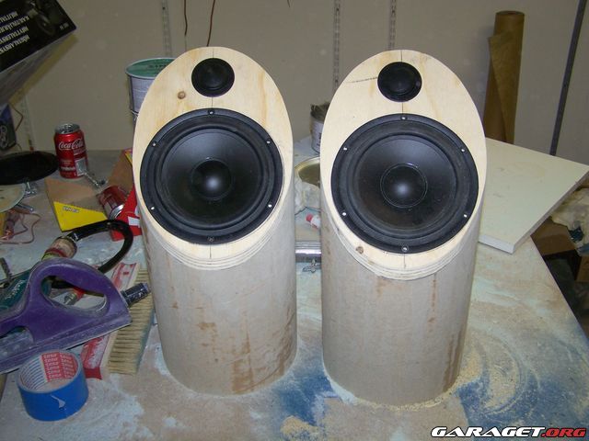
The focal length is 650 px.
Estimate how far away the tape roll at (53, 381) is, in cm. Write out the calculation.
Edges: (17, 385), (87, 385)
True span ≈ 9.6 cm
Span in pixels = 87 - 17 = 70 px
Depth = focal length * true span / span in pixels = 650 * 9.6 / 70 = 89.1 cm
